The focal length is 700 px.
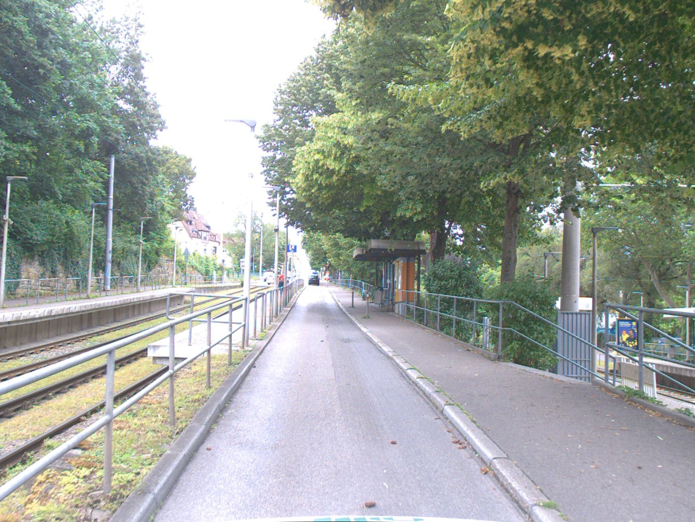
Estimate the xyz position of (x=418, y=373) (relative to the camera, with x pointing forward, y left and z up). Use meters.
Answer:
(9.99, -1.01, -1.52)

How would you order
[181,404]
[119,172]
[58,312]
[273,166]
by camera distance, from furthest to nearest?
[119,172], [273,166], [58,312], [181,404]

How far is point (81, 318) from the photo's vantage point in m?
28.7

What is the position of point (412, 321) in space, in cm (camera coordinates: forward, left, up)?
(2311, -213, -188)

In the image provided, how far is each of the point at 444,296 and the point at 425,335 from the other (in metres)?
2.75

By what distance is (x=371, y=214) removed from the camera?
92.9 feet

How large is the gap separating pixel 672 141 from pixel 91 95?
26.8 metres

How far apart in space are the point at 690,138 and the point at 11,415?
34.7 ft

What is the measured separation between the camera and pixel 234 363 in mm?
10568

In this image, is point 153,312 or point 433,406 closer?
point 433,406

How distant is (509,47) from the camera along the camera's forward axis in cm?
521

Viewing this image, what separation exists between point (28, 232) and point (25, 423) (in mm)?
21657

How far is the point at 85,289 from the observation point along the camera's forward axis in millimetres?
37707

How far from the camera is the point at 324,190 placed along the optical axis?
25.4 meters

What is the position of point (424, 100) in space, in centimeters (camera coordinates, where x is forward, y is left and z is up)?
(1009, -110, 220)

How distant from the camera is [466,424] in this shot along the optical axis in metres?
6.44

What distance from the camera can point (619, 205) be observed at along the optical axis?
16.4 metres

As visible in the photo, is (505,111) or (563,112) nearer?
(505,111)

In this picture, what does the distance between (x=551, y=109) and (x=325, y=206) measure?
16.2m

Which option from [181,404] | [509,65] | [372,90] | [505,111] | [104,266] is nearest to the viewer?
[509,65]

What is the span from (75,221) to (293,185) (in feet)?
50.7

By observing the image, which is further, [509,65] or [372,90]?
[372,90]

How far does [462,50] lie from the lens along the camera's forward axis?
17.6 ft
